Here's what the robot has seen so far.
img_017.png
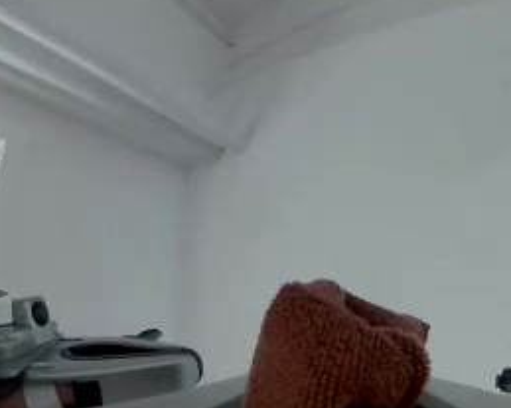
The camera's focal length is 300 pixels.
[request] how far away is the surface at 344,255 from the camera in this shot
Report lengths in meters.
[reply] 1.15 m
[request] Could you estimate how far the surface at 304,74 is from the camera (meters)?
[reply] 1.58 m
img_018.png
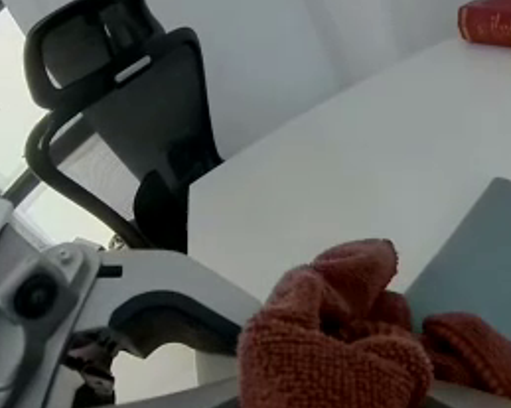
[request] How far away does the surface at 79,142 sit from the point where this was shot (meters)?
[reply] 1.50 m
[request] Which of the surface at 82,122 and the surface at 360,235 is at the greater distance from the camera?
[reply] the surface at 82,122
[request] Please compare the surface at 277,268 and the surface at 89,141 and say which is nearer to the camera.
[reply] the surface at 277,268
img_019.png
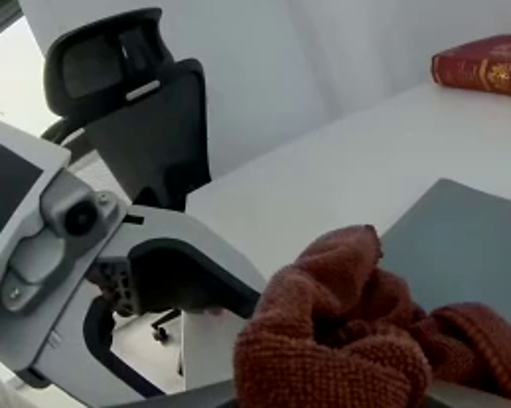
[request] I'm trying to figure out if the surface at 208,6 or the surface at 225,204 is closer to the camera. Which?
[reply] the surface at 225,204
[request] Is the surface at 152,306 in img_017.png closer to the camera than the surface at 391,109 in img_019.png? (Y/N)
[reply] N
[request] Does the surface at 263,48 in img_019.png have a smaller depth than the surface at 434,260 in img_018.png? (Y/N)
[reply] N
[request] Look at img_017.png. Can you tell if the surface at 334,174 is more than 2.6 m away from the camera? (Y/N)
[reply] N
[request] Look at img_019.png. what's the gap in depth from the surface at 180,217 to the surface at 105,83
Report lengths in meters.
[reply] 0.46 m
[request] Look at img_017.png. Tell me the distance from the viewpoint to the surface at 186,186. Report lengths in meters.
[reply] 1.97 m
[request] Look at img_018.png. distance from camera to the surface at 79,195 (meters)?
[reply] 0.64 m
